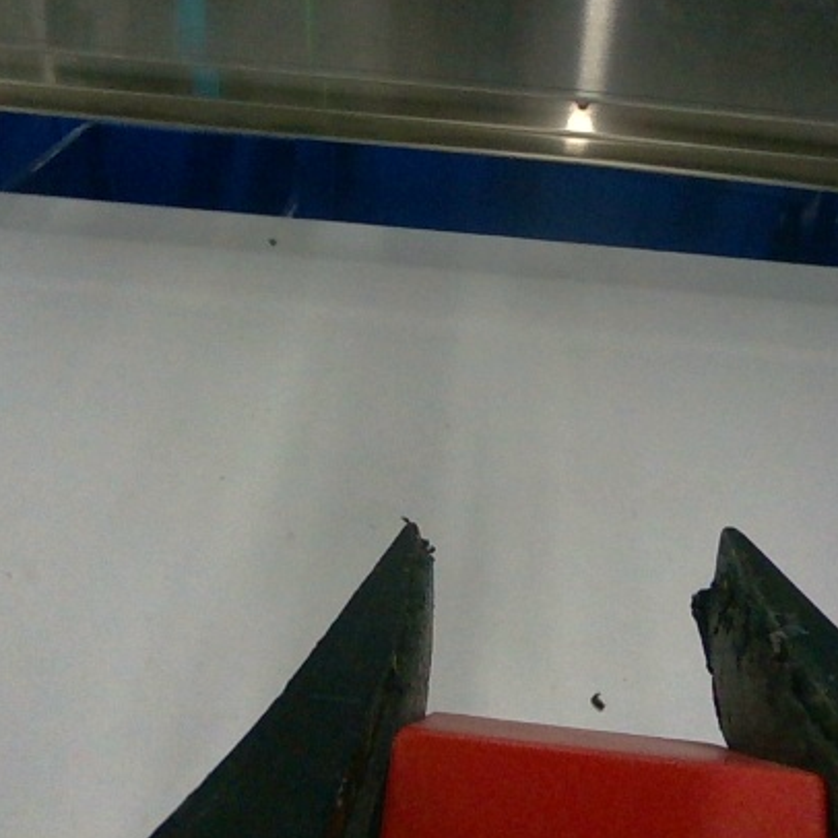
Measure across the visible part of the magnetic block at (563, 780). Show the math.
Real span ≈ 3.5 cm
Endpoints: (389, 780), (822, 780)
Span in the image = 822 - 389 = 433 px
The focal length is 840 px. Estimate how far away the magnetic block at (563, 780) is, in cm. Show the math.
Distance from the camera = focal length × real span / span in the image = 840 × 3.5 / 433 = 6.8 cm
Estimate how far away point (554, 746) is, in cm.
6.5
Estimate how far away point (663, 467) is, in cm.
38.7
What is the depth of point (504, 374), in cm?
42.1
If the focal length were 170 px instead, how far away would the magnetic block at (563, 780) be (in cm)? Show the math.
Distance from the camera = focal length × real span / span in the image = 170 × 3.5 / 433 = 1.4 cm
